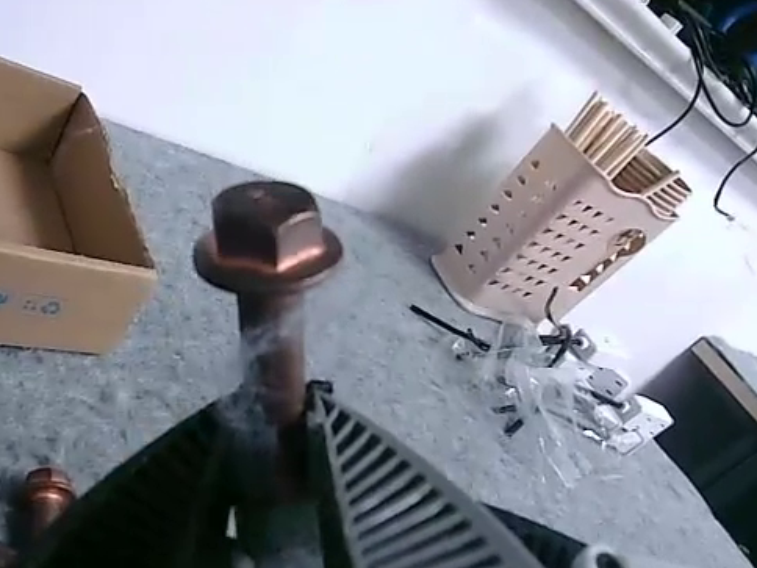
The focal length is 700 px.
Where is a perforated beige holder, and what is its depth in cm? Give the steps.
Position in the image: (566, 222)
Edge pixels: (463, 305), (642, 148)
Apparent size = sqrt((642 - 463)^2 + (305 - 148)^2) = 238 px
Real size ≈ 21.3 cm
Depth = focal length * real size / apparent size = 700 * 21.3 / 238 = 62.6 cm
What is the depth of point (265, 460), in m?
0.121
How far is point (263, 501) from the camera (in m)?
0.122
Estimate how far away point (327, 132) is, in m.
0.591
